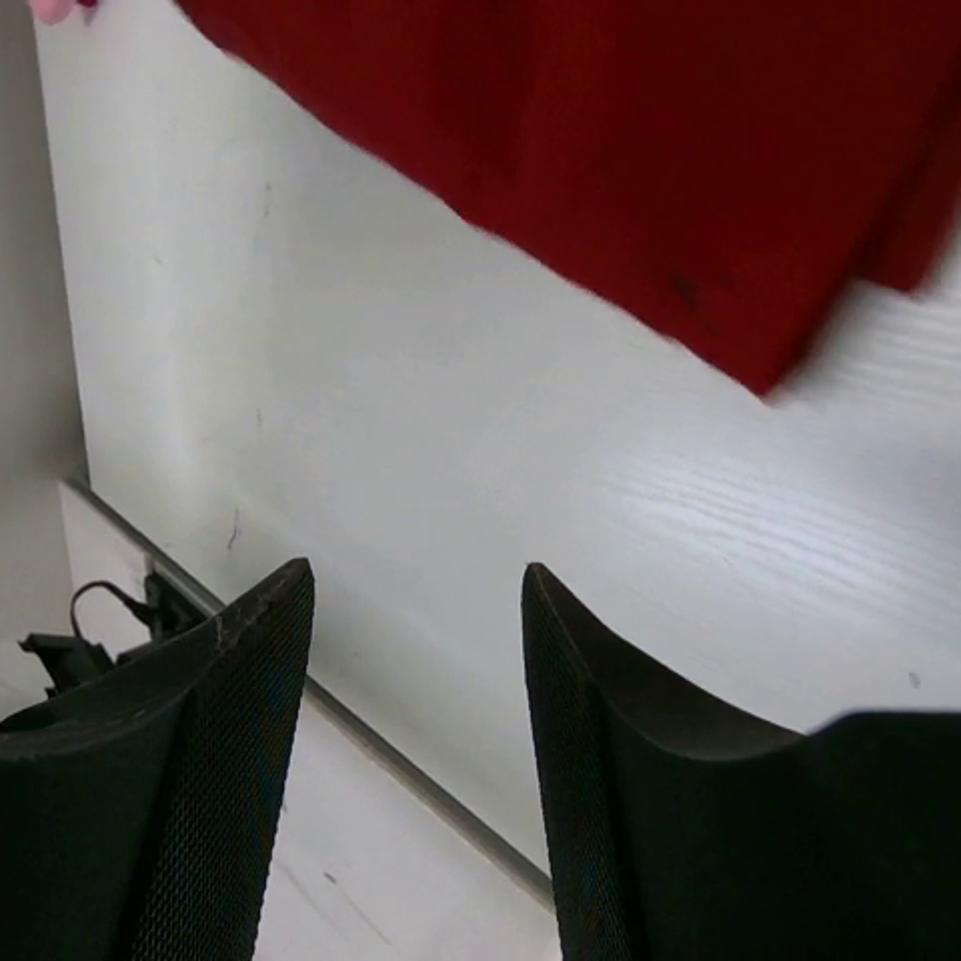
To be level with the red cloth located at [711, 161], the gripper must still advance 5.7 in.
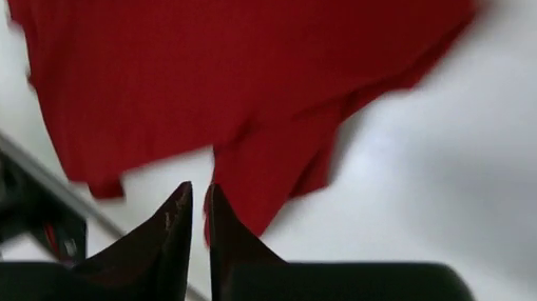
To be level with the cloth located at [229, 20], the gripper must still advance 5.3 in.
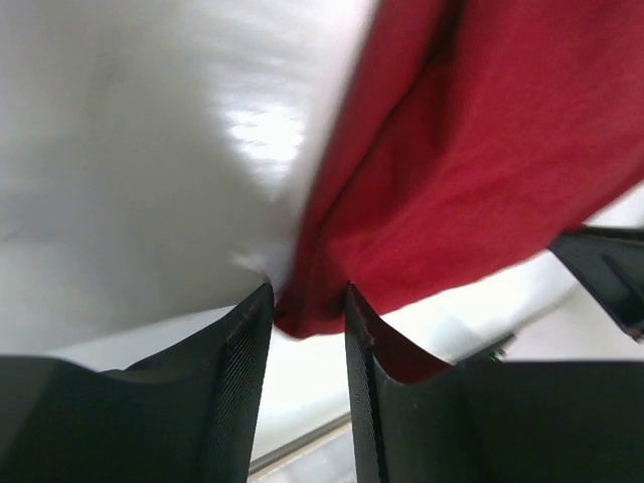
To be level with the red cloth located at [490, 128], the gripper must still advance 1.6 in.
